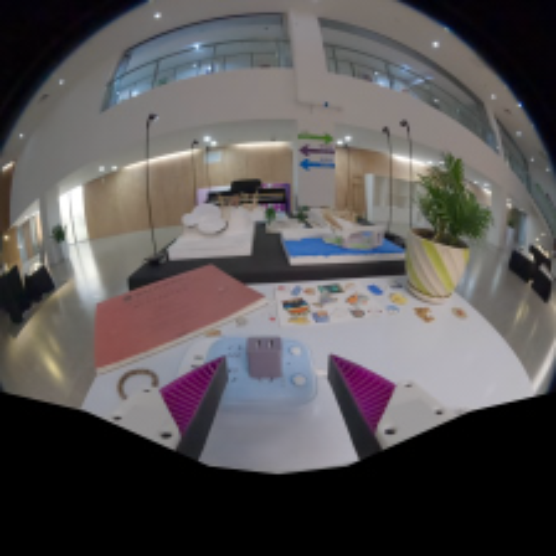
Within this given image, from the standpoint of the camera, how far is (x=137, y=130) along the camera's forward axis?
2.306 metres

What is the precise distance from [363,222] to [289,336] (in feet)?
3.909

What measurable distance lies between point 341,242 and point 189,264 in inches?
21.76

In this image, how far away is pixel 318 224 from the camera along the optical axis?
1229mm

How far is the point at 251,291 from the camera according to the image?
484mm

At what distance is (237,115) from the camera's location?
250.3cm

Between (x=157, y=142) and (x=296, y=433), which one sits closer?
(x=296, y=433)

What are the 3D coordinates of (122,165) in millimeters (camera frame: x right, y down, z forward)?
(-3648, -2630, 3539)

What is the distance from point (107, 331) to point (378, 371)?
0.504 m

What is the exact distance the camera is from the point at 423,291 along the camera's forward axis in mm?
426

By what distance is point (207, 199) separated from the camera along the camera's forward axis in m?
3.349

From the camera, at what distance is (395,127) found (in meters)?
2.569

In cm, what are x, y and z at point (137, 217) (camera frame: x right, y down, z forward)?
(-358.2, -152.6, 453.3)

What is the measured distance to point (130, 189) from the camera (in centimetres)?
418.3

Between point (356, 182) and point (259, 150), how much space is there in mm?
2458

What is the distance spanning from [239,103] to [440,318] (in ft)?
11.427

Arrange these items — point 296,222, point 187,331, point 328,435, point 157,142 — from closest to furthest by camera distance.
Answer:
point 328,435 → point 187,331 → point 296,222 → point 157,142

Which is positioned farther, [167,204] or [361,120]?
[167,204]

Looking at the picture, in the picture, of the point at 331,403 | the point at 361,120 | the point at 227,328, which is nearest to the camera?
the point at 331,403

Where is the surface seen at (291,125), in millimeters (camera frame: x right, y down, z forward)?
(222, -2483, 2913)

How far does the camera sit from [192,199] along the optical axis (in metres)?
4.667

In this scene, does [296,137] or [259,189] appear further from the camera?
[259,189]

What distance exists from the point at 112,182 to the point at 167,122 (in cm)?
303.0
